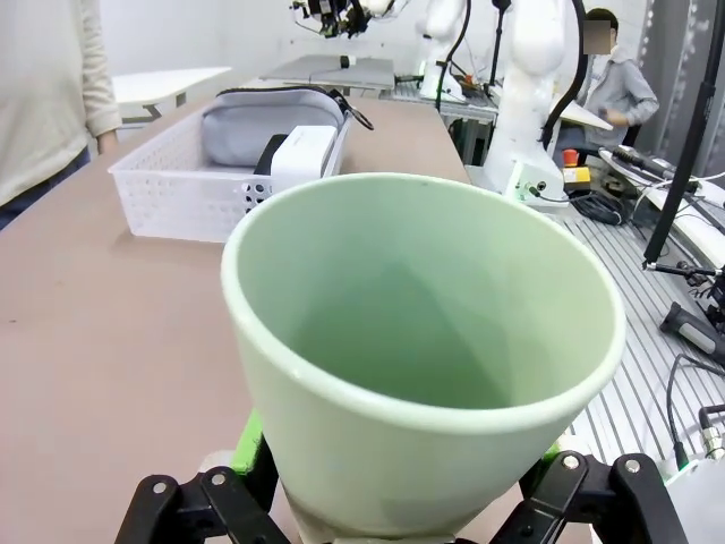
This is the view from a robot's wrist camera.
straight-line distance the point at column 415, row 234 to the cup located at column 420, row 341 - 0.04 m
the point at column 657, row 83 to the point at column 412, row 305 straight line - 4.50 m
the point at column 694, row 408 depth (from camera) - 0.41 m
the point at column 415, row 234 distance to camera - 0.12 m
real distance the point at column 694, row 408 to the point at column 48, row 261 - 0.80 m
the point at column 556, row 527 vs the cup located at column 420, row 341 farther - The cup located at column 420, row 341
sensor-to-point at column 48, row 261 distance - 0.33 m
